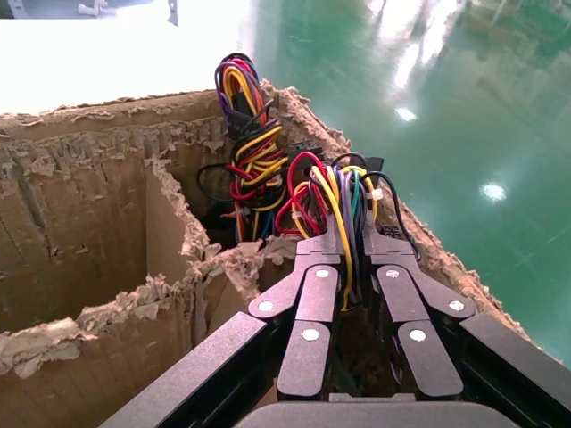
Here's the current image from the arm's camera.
Would you say the point at <177, 70> or the point at <258, 128> is farther from the camera?
a: the point at <258, 128>
b: the point at <177, 70>
b: the point at <177, 70>
If I'm looking through this camera, how far away is the point at <284, 199>?
a: 16.8 in
b: 33.2 in
c: 4.3 in
d: 8.5 in
d: 8.5 in
If you measured from the camera, would the point at <140, 115> or the point at <10, 78> be closer?
a: the point at <140, 115>
b: the point at <10, 78>
a: the point at <140, 115>
What distance separates the point at <125, 124> from the camera?
a: 16.5 in
b: 4.1 in
c: 8.2 in
c: 8.2 in
Depth to the point at <254, 93>, please.
a: 7.9 in
b: 13.9 in
c: 24.4 in
a: 7.9 in
How far from the point at <125, 124> is the point at <254, 93>?
a: 1.7 in
b: 2.7 in
c: 1.1 in
d: 0.7 in
b: 2.7 in
